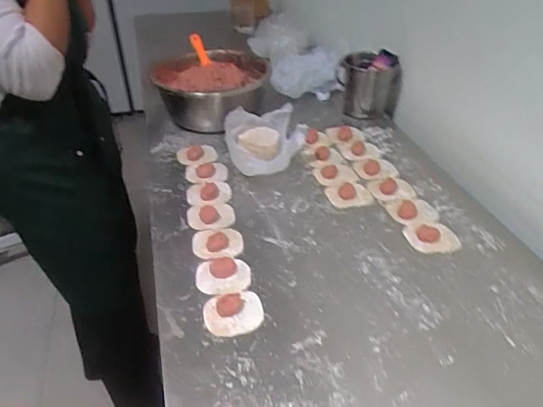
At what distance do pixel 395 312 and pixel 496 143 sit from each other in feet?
2.63

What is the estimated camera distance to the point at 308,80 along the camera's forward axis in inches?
45.38

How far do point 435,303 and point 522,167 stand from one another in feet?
2.62

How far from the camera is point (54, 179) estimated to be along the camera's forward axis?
84.8 centimetres

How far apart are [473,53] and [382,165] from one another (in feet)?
1.27

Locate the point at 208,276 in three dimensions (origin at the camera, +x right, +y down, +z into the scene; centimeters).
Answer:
(-9.8, 11.3, 69.4)

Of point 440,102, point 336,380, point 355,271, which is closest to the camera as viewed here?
point 336,380

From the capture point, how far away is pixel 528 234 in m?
1.37

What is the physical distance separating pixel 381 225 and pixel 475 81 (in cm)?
57.1

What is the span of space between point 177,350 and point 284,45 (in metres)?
0.82

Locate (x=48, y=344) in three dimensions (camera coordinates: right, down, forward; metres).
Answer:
(-0.923, 0.582, 1.856)

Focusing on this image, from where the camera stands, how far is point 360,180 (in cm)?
87.9

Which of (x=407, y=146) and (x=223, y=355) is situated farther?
(x=407, y=146)

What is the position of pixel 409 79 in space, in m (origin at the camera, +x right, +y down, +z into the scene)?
(0.332, -0.299, 1.080)

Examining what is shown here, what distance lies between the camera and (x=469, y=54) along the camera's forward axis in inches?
41.06

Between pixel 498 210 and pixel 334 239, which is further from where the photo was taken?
pixel 498 210

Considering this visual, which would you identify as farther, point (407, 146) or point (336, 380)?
point (407, 146)

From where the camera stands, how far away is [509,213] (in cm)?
135.1

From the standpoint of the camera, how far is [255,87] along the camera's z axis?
0.95 metres

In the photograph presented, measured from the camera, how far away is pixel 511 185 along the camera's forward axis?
1294 mm

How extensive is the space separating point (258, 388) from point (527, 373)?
339mm

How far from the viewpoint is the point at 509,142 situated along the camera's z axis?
47.77 inches

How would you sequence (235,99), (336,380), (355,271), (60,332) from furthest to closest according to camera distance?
1. (60,332)
2. (235,99)
3. (355,271)
4. (336,380)
